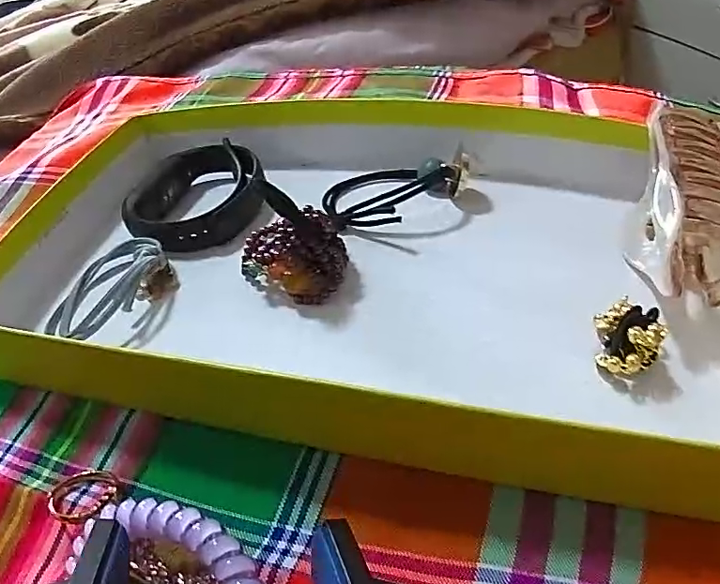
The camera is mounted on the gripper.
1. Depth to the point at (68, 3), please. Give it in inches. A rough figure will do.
~36 inches.
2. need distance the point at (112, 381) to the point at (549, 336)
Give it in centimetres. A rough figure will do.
~13 centimetres.
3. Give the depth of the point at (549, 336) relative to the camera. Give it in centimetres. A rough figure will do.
~17 centimetres.
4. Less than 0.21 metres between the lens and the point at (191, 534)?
Yes.
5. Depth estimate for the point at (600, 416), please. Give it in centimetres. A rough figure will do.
~15 centimetres.
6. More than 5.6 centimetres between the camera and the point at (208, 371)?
Yes.
